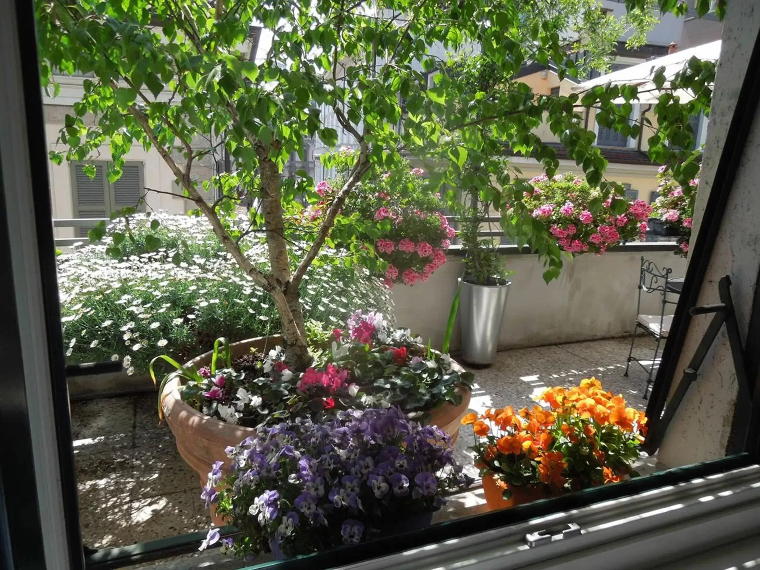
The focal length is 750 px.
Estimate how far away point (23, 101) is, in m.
1.12
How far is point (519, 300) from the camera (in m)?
4.32
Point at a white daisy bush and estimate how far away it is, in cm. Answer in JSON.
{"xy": [185, 295], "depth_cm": 317.9}
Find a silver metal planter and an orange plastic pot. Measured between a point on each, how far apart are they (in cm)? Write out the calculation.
Silver metal planter: pixel (481, 319), depth ≈ 392.1 cm
Orange plastic pot: pixel (516, 496), depth ≈ 171.9 cm
Offset across the image ≈ 37.4 cm
Depth offset = 392.1 - 171.9 = 220.2 cm
Distance = sqrt(offset across the image^2 + depth offset^2) = sqrt(37.4^2 + 220.2^2) = 223.4 cm
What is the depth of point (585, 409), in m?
1.80
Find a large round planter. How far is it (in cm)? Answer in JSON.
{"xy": [220, 434], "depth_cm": 190.9}
